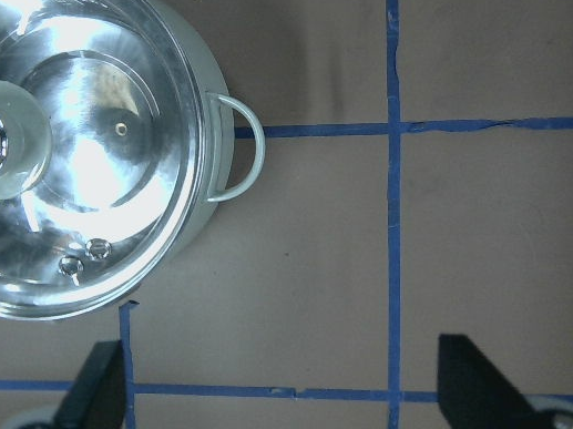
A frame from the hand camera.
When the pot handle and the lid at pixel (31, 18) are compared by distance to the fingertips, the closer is the pot handle.
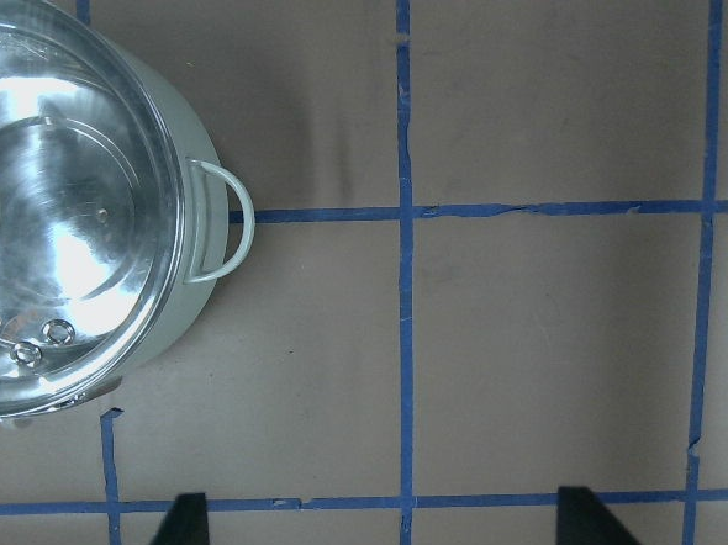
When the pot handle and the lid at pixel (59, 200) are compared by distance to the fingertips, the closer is the pot handle.
